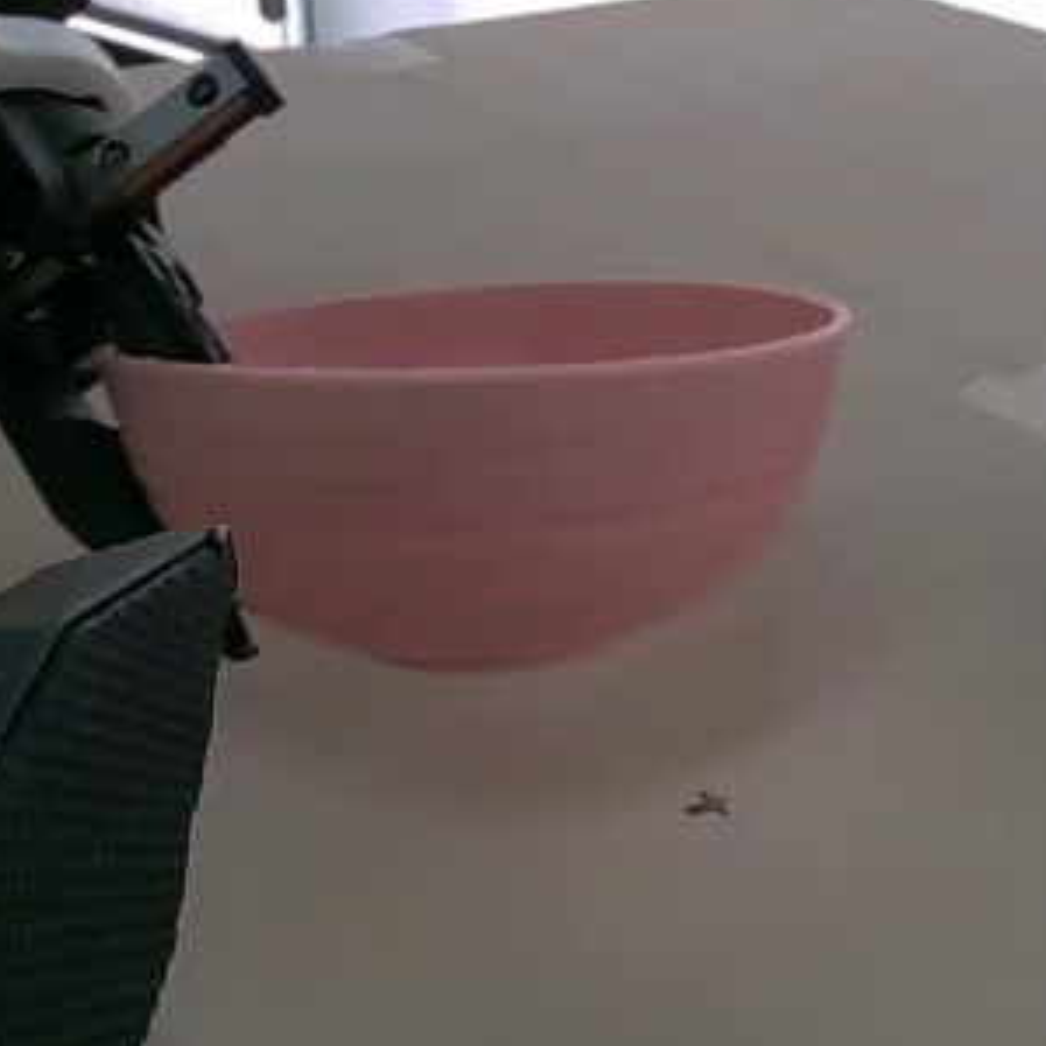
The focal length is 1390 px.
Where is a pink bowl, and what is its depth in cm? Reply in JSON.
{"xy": [498, 474], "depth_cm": 21.7}
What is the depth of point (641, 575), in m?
0.236
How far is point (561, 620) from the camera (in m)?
0.236
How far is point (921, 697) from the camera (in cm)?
29.0
